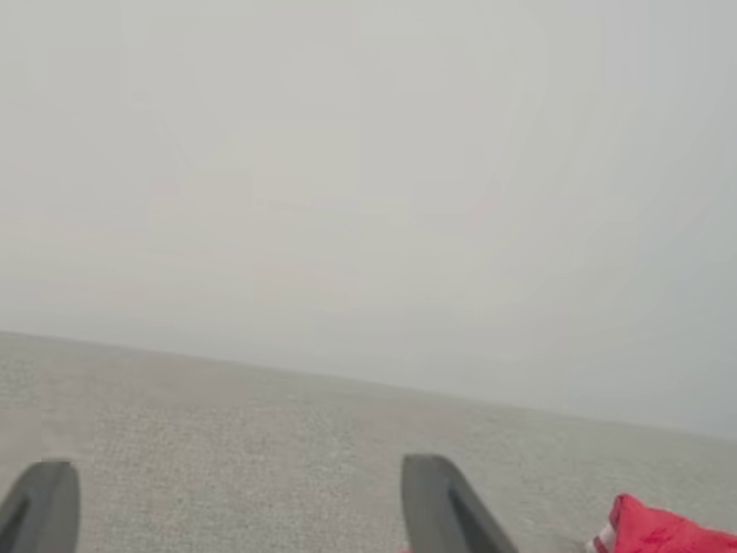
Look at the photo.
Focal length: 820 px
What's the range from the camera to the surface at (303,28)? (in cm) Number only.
65.1

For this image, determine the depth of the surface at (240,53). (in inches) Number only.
25.8

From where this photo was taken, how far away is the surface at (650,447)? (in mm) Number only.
506

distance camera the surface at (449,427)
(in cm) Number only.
47.8

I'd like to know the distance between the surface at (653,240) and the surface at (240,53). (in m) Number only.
0.376

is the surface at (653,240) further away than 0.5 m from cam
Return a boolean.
true

